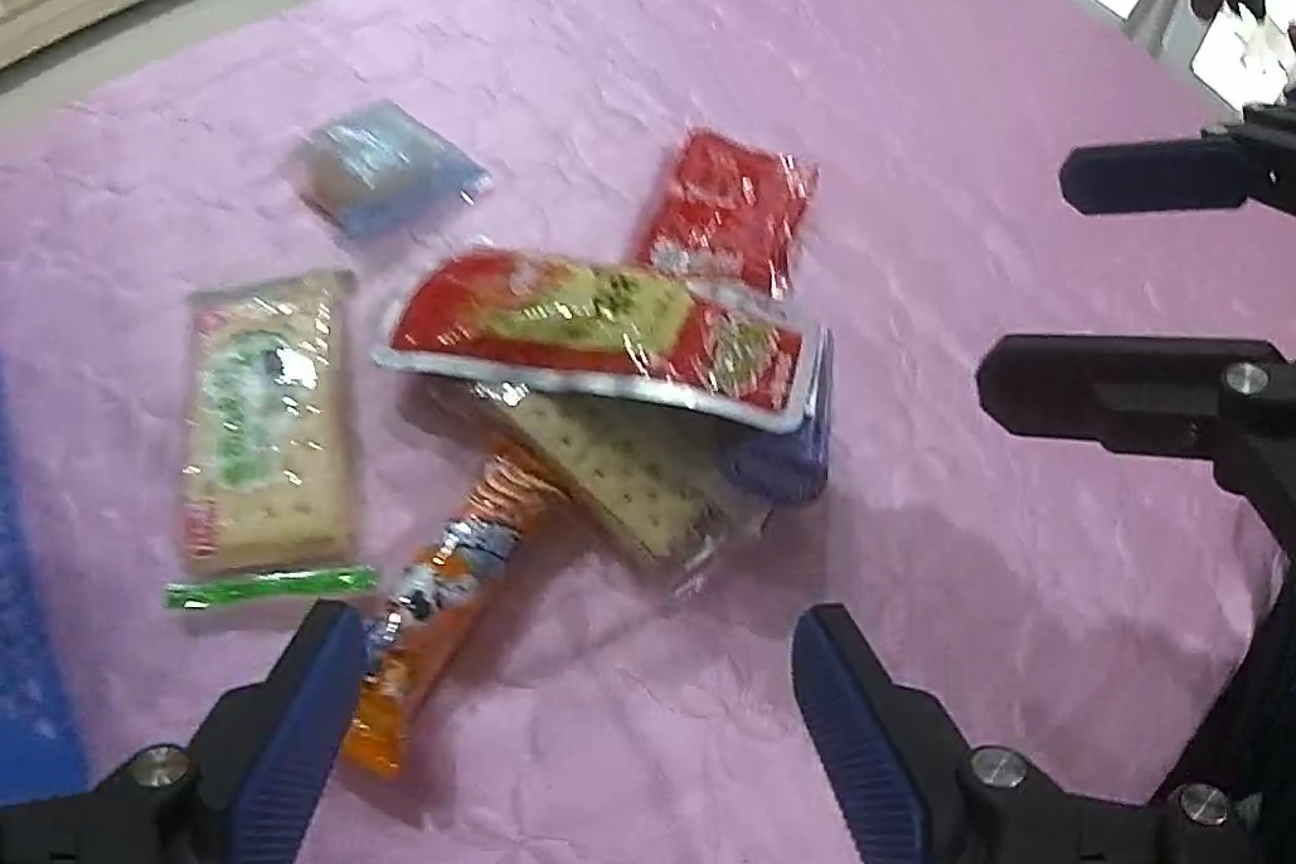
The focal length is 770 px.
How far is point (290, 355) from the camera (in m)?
0.252
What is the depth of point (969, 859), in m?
0.059
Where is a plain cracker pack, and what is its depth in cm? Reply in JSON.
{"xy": [626, 483], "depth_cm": 22.6}
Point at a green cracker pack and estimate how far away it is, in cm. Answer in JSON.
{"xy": [273, 420], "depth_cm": 23.7}
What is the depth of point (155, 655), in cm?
20.5
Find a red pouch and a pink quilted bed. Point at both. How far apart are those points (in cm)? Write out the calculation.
Red pouch: pixel (727, 205), depth ≈ 30.7 cm
Pink quilted bed: pixel (815, 92), depth ≈ 37.6 cm
Offset in the image plane ≈ 10.9 cm
Depth offset = 37.6 - 30.7 = 6.9 cm
Straight-line distance = √(offset in the image plane² + depth offset²) = √(10.9² + 6.9²) = 12.9 cm
